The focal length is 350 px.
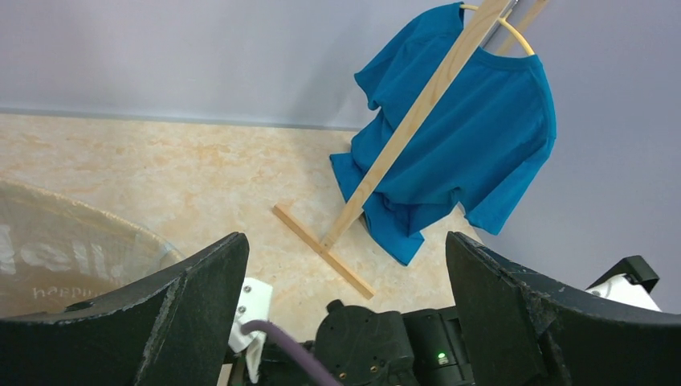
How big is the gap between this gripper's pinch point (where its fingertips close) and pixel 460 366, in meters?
0.22

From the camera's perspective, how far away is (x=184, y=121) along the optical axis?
0.80m

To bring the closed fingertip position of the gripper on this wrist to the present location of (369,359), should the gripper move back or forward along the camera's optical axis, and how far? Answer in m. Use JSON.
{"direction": "forward", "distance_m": 0.091}

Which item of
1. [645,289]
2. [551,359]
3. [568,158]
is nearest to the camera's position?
[551,359]

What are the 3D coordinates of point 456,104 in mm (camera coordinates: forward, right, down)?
(637, 203, -162)

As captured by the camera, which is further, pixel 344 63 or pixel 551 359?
pixel 344 63

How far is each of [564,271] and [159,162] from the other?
0.97 metres

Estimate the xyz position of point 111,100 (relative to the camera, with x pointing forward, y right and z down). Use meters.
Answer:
(0.711, -0.487, -0.192)

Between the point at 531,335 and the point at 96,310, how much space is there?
9.4 cm

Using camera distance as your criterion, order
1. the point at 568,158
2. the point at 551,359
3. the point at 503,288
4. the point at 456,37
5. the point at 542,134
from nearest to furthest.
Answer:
the point at 551,359, the point at 503,288, the point at 542,134, the point at 456,37, the point at 568,158

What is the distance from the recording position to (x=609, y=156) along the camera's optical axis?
0.76 metres

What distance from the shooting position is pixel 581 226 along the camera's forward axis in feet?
2.68

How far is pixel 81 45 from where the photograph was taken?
61.6cm

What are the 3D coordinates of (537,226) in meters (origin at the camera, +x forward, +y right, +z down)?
(0.902, 0.501, 0.087)

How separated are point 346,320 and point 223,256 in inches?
6.49

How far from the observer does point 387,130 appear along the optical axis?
31.49 inches

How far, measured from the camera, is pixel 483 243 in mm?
1026

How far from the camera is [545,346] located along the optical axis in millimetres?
75

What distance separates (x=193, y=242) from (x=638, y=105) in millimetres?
925

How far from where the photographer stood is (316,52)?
83.4cm

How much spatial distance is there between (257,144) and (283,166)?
0.09 metres

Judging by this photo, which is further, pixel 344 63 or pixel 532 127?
pixel 344 63

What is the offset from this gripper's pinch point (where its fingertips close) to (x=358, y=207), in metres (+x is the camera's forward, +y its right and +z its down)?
(0.457, 0.021, 0.006)

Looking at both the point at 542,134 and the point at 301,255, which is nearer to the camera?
the point at 542,134

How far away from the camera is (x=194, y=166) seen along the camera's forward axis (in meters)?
0.72

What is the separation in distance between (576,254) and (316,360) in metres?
0.82

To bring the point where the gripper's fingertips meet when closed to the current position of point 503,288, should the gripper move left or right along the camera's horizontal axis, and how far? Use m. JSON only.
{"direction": "right", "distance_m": 0.043}
